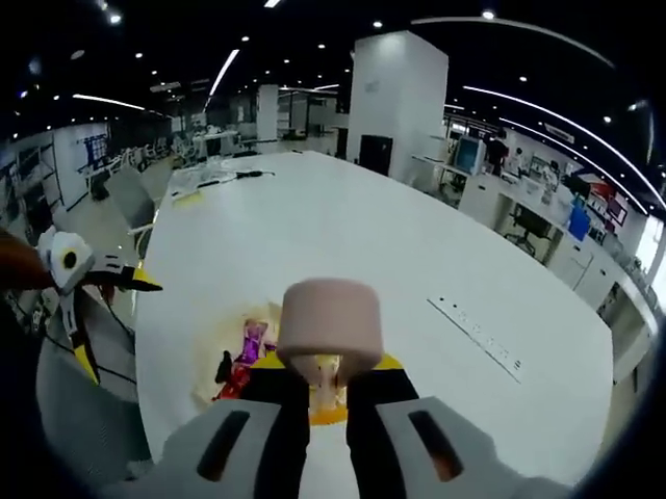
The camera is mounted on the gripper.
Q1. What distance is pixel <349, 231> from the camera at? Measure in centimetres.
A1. 63.8 cm

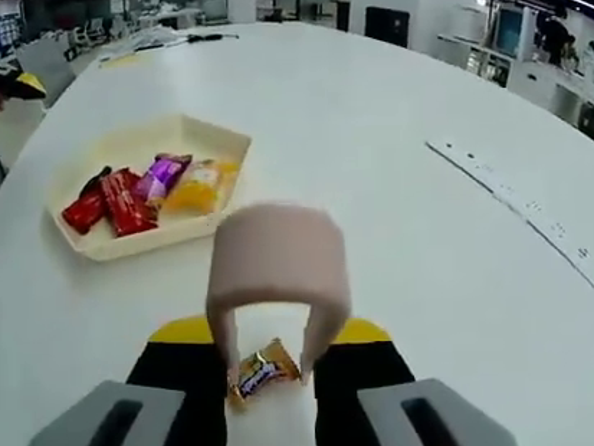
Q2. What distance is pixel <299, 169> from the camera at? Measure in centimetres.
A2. 31.7 cm

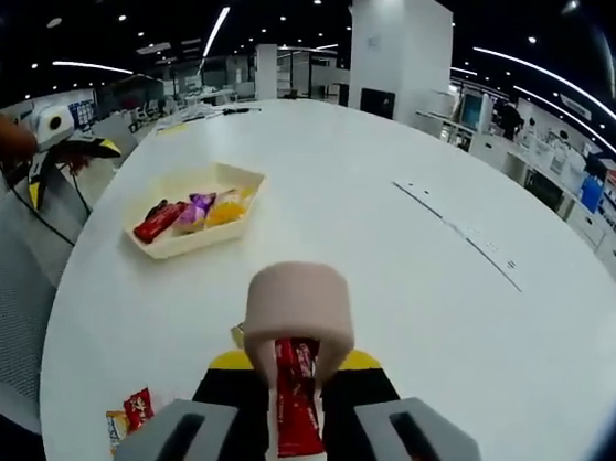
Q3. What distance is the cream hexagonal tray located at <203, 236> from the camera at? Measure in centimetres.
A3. 23.0 cm

